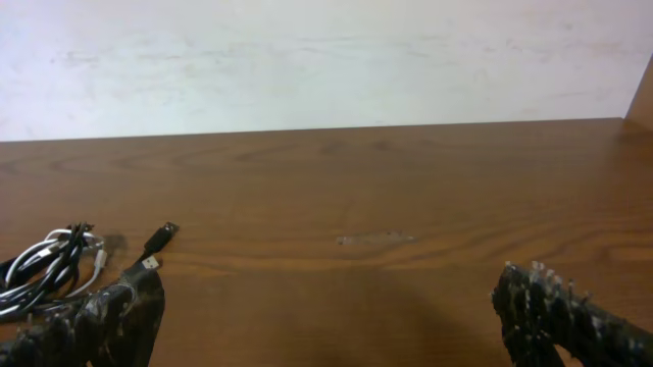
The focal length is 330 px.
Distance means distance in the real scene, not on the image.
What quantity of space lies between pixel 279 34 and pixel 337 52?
97mm

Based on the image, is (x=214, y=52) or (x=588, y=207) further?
(x=214, y=52)

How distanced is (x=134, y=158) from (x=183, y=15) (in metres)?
0.240

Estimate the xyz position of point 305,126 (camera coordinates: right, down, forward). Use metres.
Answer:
(-0.033, -0.101, 0.606)

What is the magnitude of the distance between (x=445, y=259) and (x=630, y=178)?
0.314 meters

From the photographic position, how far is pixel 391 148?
536mm

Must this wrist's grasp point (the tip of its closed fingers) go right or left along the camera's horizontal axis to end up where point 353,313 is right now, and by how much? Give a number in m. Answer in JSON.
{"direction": "right", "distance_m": 0.025}

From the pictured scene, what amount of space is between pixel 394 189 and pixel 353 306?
0.633 ft

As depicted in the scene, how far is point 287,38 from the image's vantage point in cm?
52.5

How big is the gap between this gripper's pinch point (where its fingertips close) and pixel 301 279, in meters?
0.226

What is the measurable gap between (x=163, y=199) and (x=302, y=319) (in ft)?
0.877

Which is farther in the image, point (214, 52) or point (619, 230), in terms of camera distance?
point (214, 52)

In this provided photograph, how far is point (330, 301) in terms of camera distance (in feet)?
0.953

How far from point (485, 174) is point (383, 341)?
0.300 m

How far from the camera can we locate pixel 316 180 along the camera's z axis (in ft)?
1.506

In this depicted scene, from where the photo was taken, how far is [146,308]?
8.4 cm

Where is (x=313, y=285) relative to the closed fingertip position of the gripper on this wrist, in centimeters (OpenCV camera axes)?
(-0.9, 6.1, 21.1)

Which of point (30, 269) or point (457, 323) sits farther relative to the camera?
point (30, 269)

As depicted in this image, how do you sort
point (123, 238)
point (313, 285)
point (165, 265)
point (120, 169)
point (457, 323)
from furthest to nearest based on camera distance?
1. point (120, 169)
2. point (123, 238)
3. point (165, 265)
4. point (313, 285)
5. point (457, 323)

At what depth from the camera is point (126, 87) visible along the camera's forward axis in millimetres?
563

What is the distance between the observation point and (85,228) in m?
0.325

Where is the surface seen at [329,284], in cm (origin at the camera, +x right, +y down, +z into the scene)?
(0.5, 9.5, 30.6)

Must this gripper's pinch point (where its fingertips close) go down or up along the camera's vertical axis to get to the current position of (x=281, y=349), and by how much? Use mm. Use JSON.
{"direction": "down", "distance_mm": 94}

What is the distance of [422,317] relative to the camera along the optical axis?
0.272 metres

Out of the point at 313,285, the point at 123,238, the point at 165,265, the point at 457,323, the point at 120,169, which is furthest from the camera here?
the point at 120,169

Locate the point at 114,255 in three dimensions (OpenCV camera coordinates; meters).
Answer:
(-0.222, 0.078, 0.349)

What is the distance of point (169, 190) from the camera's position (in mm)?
455
